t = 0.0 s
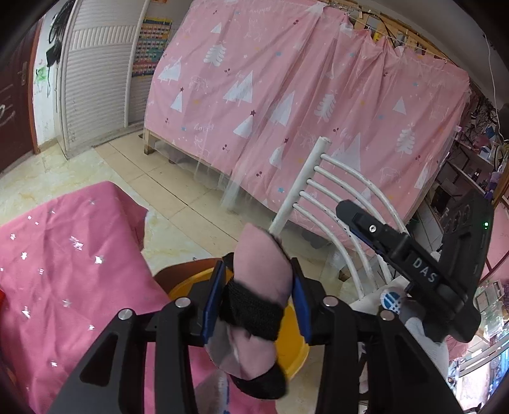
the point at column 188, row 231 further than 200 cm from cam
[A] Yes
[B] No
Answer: B
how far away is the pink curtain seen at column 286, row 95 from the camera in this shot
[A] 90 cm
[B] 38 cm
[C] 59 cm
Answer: A
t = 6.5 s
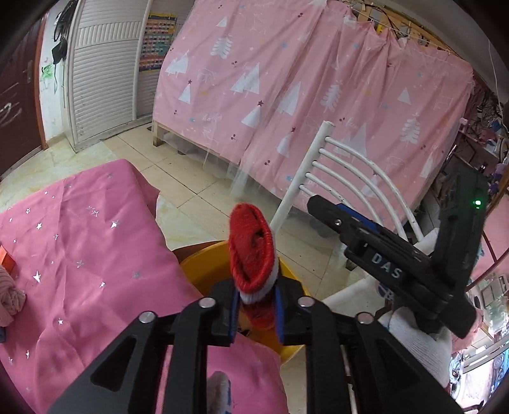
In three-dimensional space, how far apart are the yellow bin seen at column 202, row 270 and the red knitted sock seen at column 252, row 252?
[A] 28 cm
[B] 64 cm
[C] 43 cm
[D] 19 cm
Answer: A
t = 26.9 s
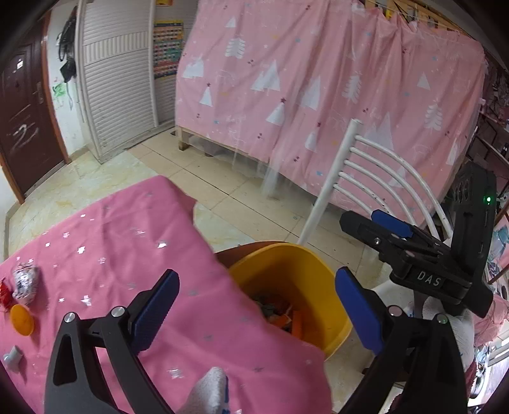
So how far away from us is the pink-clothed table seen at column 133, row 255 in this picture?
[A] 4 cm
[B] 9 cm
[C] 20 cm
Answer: C
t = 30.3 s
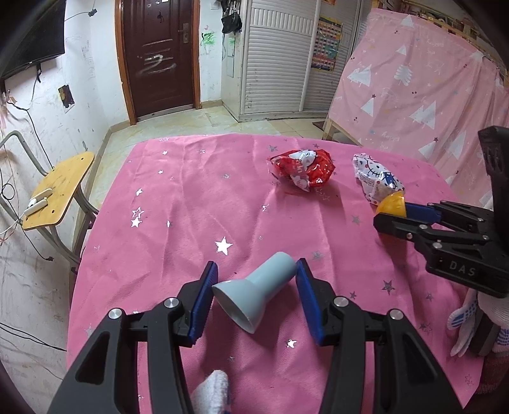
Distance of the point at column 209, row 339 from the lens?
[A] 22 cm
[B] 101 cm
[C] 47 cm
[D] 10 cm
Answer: D
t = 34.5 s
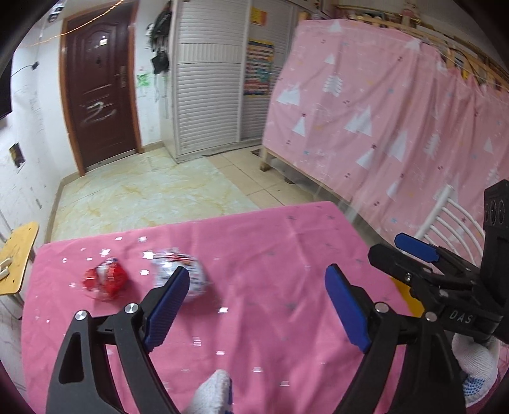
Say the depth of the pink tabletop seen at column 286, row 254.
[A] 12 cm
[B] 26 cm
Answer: B
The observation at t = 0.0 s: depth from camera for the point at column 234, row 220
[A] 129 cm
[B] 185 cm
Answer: A
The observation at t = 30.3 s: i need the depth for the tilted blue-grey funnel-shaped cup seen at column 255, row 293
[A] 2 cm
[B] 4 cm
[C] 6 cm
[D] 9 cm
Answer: D
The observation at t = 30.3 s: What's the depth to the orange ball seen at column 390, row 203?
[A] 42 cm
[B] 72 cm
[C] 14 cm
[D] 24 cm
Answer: C
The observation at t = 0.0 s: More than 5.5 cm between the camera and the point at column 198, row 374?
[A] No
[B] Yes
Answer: B
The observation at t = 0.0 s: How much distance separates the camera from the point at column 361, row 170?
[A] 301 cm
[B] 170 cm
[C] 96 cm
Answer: C
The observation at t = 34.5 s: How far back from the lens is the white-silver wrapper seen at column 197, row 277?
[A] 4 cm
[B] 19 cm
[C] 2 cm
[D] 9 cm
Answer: B
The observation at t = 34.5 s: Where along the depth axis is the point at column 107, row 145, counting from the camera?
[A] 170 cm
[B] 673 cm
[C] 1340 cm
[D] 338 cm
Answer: A
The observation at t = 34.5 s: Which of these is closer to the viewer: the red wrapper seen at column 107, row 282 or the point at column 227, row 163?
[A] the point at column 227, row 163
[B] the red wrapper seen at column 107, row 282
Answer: B
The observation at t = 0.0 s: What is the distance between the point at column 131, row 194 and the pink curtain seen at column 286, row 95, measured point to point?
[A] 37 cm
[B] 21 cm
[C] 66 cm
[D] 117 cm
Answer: D
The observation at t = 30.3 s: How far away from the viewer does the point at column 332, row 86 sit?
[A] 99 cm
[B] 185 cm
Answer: B
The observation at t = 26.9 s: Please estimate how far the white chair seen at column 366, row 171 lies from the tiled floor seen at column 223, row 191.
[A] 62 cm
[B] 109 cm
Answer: B
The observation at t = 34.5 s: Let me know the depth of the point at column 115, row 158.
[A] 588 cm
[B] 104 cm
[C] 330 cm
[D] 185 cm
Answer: D
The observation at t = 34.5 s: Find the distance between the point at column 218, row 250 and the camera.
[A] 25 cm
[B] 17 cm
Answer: A
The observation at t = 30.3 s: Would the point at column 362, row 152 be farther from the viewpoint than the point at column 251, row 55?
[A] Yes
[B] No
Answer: B
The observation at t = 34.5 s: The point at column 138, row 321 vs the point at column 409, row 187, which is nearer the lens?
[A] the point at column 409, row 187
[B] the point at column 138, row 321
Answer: B
